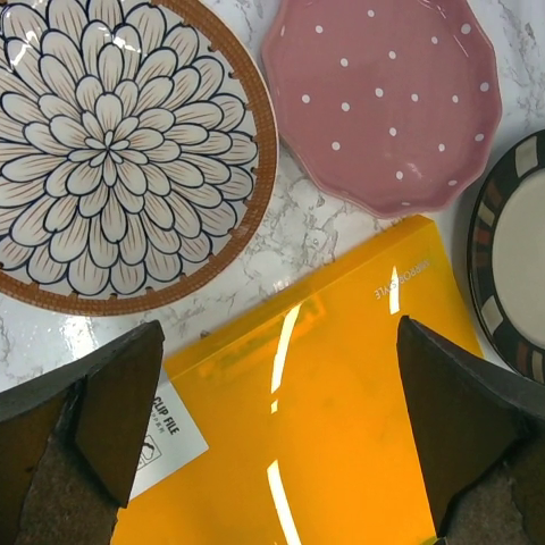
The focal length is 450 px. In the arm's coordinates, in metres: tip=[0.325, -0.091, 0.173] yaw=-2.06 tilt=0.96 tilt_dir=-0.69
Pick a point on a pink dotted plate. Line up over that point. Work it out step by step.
Pink dotted plate: pixel (385, 91)
Where the gripper would land: (213, 313)
Gap right in the image: about 0.128 m
Gap up in the image: about 0.168 m
Image right, in the arm's axes = (cos(yaw), sin(yaw)) = (cos(-2.06), sin(-2.06)) = (-0.470, -0.883)
Image up, in the arm's axes = (-sin(yaw), cos(yaw)) = (0.883, -0.470)
Move = gap right * image right + gap up * image up = 0.128 * (-0.470, -0.883) + 0.168 * (0.883, -0.470) = (0.088, -0.192) m
New position = tip + move = (0.325, -0.091) + (0.088, -0.192) = (0.413, -0.283) m
Distance to move = sqrt(0.088^2 + (-0.192)^2) = 0.211 m
Lined up before the move (within 0.02 m)? 0.211 >= 0.02, so no
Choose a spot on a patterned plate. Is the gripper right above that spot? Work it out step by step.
Patterned plate: pixel (98, 142)
Where the gripper would land: (213, 313)
Gap right in the image: about -0.074 m
Gap up in the image: about 0.108 m
Image right, in the arm's axes = (cos(yaw), sin(yaw)) = (cos(-2.06), sin(-2.06)) = (-0.470, -0.883)
Image up, in the arm's axes = (-sin(yaw), cos(yaw)) = (0.883, -0.470)
Move = gap right * image right + gap up * image up = -0.074 * (-0.470, -0.883) + 0.108 * (0.883, -0.470) = (0.130, 0.015) m
New position = tip + move = (0.325, -0.091) + (0.130, 0.015) = (0.455, -0.076) m
Distance to move = sqrt(0.130^2 + 0.015^2) = 0.131 m
Lined up (within 0.02 m)? 0.131 >= 0.02, so no
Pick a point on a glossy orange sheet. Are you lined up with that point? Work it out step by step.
Glossy orange sheet: pixel (292, 394)
Where the gripper would land: (213, 313)
Gap right in the image: about 0.057 m
Gap up in the image: about -0.058 m
Image right, in the arm's axes = (cos(yaw), sin(yaw)) = (cos(-2.06), sin(-2.06)) = (-0.470, -0.883)
Image up, in the arm's axes = (-sin(yaw), cos(yaw)) = (0.883, -0.470)
Move = gap right * image right + gap up * image up = 0.057 * (-0.470, -0.883) + (-0.058) * (0.883, -0.470) = (-0.078, -0.023) m
New position = tip + move = (0.325, -0.091) + (-0.078, -0.023) = (0.247, -0.114) m
Distance to move = sqrt((-0.078)^2 + (-0.023)^2) = 0.081 m
Lined up (within 0.02 m)? 0.081 >= 0.02, so no
